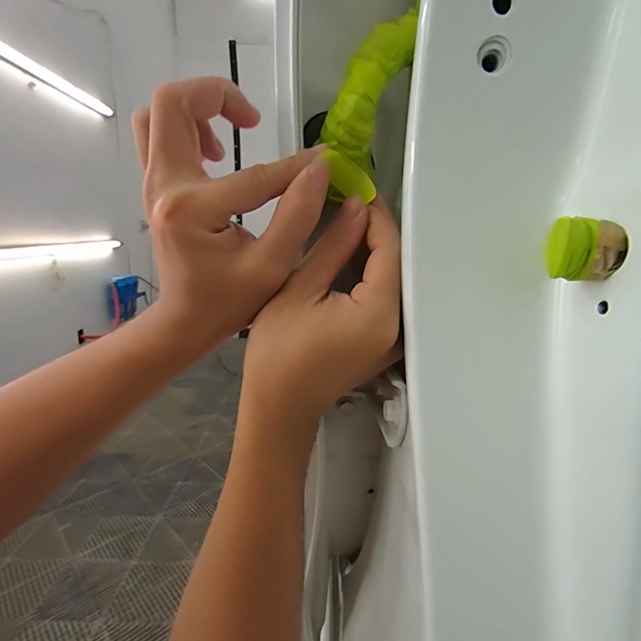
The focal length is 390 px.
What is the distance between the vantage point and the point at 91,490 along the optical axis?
1635 millimetres

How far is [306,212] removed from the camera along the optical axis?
0.19m

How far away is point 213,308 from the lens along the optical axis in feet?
0.68

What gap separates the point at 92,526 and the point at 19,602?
317 millimetres

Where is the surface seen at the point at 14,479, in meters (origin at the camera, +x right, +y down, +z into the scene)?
(-0.170, 0.088, 0.214)

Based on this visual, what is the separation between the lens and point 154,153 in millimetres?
192

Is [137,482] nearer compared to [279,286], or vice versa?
[279,286]

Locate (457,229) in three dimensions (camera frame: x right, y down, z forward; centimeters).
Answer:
(6.4, -4.3, 18.0)

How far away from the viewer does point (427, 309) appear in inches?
7.26

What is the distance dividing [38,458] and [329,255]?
0.20 m

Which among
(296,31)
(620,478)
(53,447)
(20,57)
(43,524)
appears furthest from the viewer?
(20,57)

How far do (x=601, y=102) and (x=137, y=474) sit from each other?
2012 mm

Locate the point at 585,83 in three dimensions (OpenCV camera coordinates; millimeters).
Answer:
(113, -101, 164)

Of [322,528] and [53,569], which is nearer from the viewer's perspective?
[322,528]

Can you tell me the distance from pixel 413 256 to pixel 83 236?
2.41 metres

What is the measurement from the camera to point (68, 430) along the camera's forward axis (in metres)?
0.22

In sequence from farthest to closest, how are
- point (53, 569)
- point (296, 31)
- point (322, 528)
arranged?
point (53, 569), point (322, 528), point (296, 31)

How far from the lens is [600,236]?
14.6 cm

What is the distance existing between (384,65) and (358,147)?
0.04 m

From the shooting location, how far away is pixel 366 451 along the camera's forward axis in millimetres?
331

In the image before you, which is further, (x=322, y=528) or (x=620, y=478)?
(x=322, y=528)

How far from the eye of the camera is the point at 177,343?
21.7cm

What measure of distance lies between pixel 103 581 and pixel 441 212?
1508 millimetres
